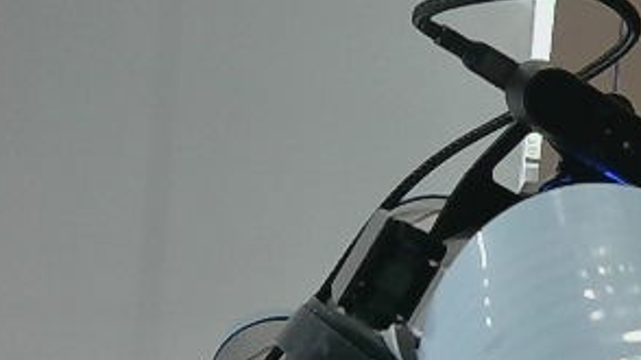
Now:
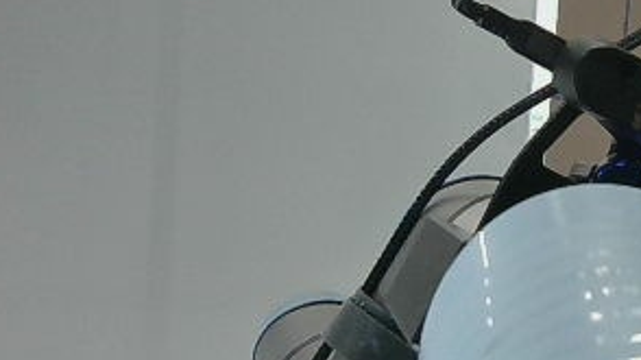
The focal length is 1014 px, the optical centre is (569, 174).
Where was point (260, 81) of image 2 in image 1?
[255, 97]
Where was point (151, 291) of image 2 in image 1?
[142, 305]
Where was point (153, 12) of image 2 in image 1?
[150, 27]
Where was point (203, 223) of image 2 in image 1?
[196, 238]
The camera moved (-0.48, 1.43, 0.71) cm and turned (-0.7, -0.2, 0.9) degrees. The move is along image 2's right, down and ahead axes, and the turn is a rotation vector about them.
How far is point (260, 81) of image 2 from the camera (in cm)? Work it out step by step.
Match in image 1: (255, 97)
Lens distortion: small
Corrected for the turn = (255, 97) rotated by (0.7, 0.2, -0.9) degrees = (257, 90)
Disparity in y = 90 - 81 = 9 px, too small to triangulate
Depth by eye ≈ 171.0 cm
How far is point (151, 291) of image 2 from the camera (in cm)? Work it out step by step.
Match in image 1: (142, 305)
Lens distortion: small
Corrected for the turn = (142, 305) rotated by (0.7, 0.2, -0.9) degrees = (149, 299)
Disparity in y = 299 - 291 = 8 px, too small to triangulate
Depth by eye ≈ 166.0 cm
